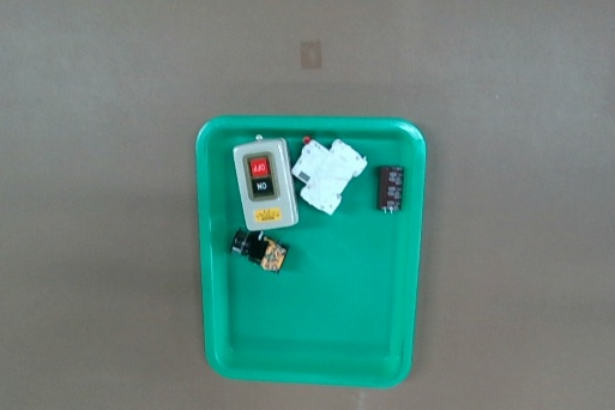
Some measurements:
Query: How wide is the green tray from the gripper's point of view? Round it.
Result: around 26 cm
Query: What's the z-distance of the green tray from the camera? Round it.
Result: around 62 cm
